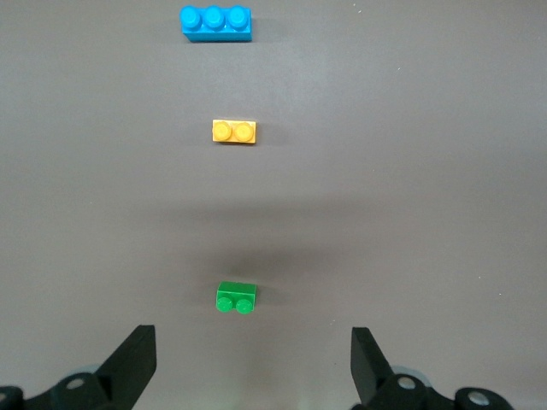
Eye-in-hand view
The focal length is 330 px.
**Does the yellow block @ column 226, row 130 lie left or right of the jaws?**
left

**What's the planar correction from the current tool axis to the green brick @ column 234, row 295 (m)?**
left 0.058 m, then down 0.111 m

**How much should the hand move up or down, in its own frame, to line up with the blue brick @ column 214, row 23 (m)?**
up 0.285 m

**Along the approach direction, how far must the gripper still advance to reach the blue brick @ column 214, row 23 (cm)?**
30.1 cm

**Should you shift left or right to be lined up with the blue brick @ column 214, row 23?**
left

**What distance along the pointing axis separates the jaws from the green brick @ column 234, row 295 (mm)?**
366 mm

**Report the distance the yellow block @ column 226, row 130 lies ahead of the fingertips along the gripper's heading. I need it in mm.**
326 mm

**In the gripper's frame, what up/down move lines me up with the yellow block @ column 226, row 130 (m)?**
up 0.147 m

